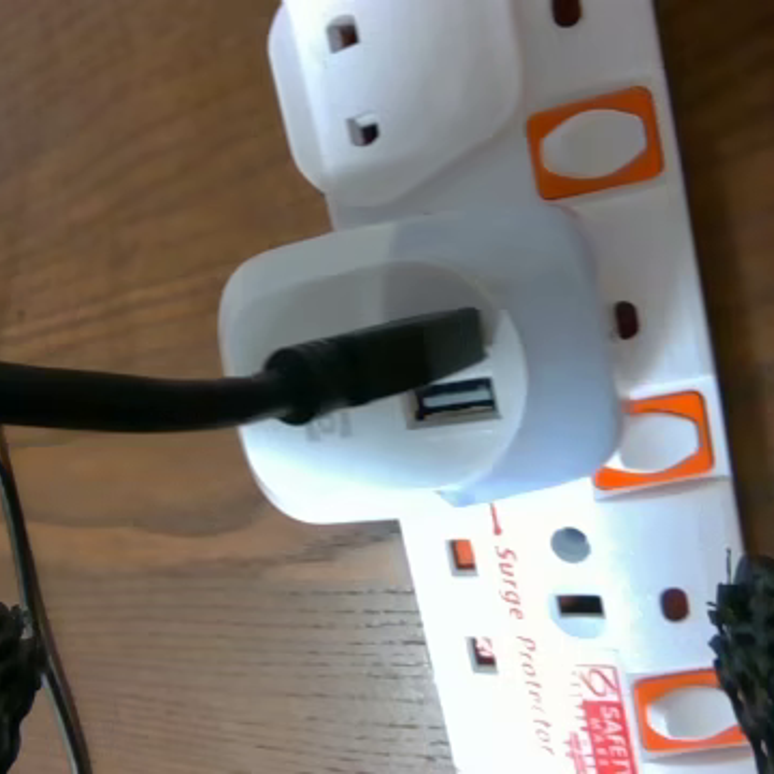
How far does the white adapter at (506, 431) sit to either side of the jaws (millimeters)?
right by 24

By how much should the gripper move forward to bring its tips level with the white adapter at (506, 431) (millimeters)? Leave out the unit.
21

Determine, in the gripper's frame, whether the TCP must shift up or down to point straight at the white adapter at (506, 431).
up

